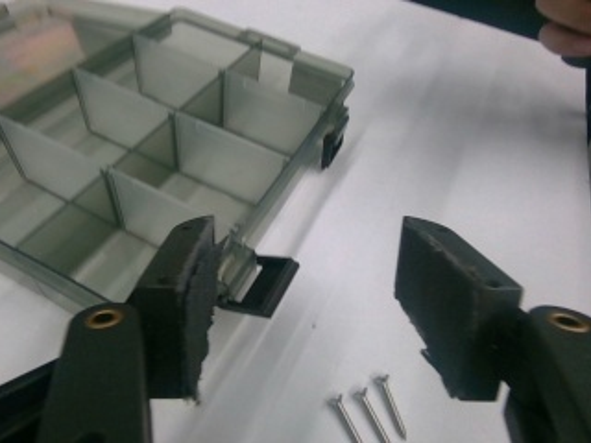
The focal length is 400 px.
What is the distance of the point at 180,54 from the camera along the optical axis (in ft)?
0.764

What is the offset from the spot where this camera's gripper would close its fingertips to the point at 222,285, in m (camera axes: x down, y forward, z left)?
(0.017, 0.036, 0.031)

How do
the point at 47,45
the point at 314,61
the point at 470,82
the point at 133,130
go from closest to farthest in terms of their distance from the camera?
the point at 133,130, the point at 314,61, the point at 47,45, the point at 470,82

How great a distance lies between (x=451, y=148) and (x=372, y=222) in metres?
0.101

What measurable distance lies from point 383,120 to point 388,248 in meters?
0.114

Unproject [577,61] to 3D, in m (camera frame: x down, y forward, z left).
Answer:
(-0.105, 0.272, -0.184)

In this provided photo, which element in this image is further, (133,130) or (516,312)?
(133,130)

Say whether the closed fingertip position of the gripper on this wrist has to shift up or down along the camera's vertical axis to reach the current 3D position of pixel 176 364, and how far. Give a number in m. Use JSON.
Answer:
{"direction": "down", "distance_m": 0.019}

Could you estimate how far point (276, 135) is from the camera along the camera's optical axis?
0.801 ft

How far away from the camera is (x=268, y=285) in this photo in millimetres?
153

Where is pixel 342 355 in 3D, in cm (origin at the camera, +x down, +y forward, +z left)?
(5.9, 17.8, -2.1)

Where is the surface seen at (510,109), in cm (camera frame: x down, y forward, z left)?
(-9.0, 33.2, -17.3)

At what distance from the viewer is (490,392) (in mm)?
77

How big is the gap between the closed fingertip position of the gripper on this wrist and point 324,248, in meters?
0.100

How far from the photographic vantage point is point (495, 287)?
0.237ft

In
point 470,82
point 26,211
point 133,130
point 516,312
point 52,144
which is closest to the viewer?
point 516,312

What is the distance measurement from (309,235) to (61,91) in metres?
0.152

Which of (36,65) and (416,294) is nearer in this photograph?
(416,294)

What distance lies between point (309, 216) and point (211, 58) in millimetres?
140

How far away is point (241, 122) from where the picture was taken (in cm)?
24.8

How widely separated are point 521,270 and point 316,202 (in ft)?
0.392

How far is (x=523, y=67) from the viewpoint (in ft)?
1.249

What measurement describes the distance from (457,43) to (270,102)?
25.3cm

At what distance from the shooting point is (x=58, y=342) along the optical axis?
15.9cm

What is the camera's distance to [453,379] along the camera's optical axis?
78 mm

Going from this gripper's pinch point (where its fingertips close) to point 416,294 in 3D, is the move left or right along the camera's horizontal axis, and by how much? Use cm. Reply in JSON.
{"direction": "right", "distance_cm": 2.4}

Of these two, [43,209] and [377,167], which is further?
[377,167]
